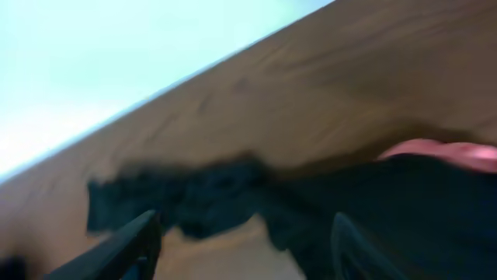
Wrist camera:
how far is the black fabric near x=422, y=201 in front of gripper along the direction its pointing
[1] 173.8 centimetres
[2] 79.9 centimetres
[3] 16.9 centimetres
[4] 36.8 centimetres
[3] 16.9 centimetres
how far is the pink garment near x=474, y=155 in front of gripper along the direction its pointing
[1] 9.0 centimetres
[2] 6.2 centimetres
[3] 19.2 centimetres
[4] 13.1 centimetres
[3] 19.2 centimetres
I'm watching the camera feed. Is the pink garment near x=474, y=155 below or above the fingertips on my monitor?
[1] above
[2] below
[1] above
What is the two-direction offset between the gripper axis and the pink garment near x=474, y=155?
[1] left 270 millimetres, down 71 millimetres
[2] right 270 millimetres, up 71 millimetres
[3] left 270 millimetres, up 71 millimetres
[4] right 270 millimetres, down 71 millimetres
[4] right 270 millimetres, down 71 millimetres
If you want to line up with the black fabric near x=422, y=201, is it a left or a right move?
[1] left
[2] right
[2] right
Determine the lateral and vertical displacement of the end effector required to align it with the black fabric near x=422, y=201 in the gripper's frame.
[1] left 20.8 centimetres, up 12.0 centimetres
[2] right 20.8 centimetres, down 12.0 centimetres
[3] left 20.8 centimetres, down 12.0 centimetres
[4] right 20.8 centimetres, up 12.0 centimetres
[2] right 20.8 centimetres, down 12.0 centimetres
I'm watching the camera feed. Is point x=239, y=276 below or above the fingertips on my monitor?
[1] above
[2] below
[2] below
